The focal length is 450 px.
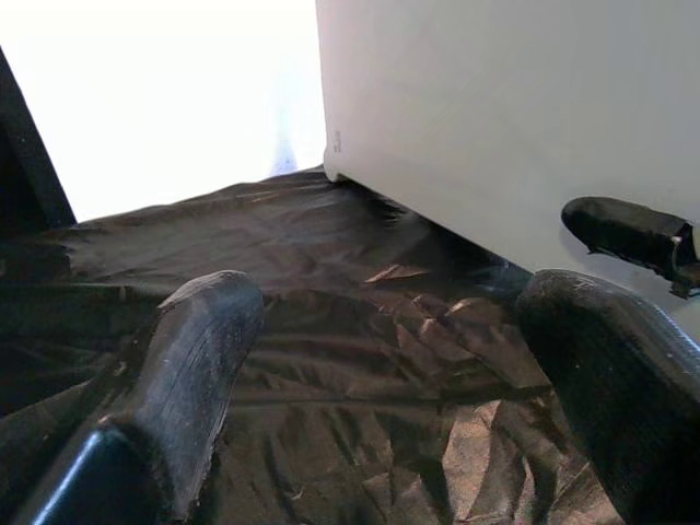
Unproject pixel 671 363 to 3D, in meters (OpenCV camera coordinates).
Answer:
(0.044, 0.014, 0.061)

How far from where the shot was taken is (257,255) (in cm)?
38.2

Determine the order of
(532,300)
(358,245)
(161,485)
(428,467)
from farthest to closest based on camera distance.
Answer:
(358,245)
(428,467)
(532,300)
(161,485)

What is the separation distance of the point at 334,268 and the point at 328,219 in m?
0.114

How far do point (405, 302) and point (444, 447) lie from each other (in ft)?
0.417

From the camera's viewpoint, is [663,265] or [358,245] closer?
[663,265]

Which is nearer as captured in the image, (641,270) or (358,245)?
(641,270)

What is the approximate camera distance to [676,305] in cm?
20.3

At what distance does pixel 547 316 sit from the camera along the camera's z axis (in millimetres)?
89

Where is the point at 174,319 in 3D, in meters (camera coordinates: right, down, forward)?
(-0.029, 0.009, 0.071)

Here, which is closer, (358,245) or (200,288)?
(200,288)

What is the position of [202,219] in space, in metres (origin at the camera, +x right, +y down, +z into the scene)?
(-0.164, -0.045, 0.477)

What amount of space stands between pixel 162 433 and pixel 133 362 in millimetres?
11

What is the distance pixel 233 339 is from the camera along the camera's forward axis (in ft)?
0.275

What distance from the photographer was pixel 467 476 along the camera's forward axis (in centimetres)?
17.0

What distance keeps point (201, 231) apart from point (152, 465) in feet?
1.346

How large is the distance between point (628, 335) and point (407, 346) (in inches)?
7.44

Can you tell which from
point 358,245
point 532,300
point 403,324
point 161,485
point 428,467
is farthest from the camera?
point 358,245

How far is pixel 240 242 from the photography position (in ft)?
1.347

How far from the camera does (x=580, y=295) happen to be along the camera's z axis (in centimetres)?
7.9

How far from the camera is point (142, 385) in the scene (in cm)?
6.1

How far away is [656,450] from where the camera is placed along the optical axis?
0.204ft
